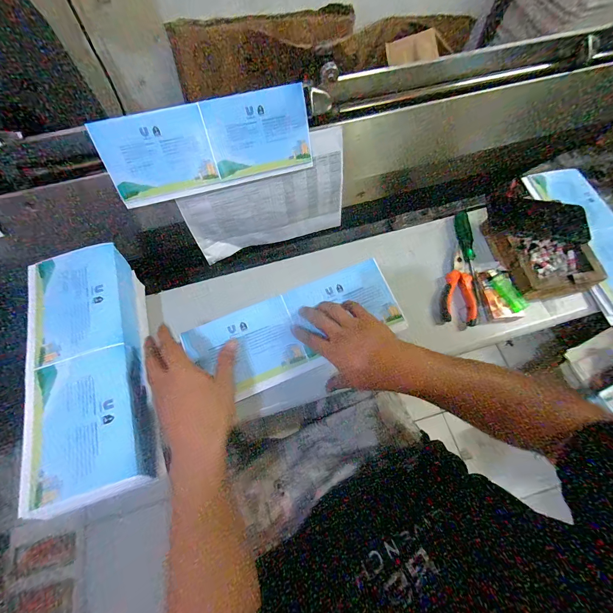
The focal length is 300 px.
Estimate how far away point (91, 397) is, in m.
0.359
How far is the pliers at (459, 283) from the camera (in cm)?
51.4
